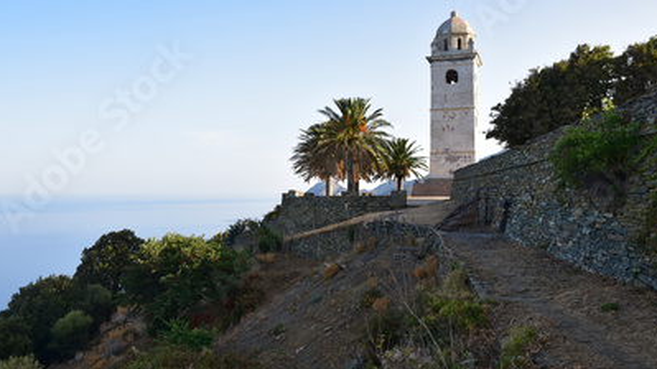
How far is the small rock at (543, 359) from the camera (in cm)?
522.7
